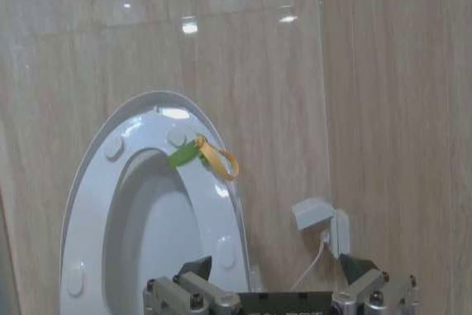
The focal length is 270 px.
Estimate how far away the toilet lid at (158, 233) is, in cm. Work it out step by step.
Physical span ≈ 38.0 cm
Opposite edges: (62, 233), (244, 233)
Span in the image = 244 - 62 = 182 px
Depth = focal length * physical span / span in the image = 270 * 38.0 / 182 = 56.4 cm
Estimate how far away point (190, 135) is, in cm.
55.8
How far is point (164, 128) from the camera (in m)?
0.56
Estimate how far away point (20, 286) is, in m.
0.86
